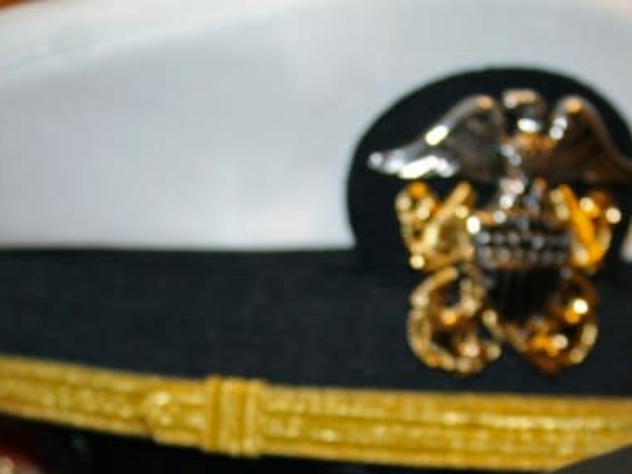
is the brass ornament at (x=507, y=231) closer than 100 centimetres to the camera
Return a boolean.
True
The gold braided cord at (x=295, y=412) from the brass ornament at (x=507, y=231), distance? (Unit: cm)
6.3 centimetres
What's the camera's distance to the gold braided cord? (Unit: cm)
54.5 centimetres
Tell me how far into the scene pixel (x=540, y=377) sits, measured from the camera. (Unit: cm)
55.8 centimetres
Can you tell how far pixel (x=74, y=443) is from the camera? (Unit: cm)
57.4 centimetres
Is the separation between pixel (x=626, y=318) and the camera under 40 centimetres? Return a boolean.
False
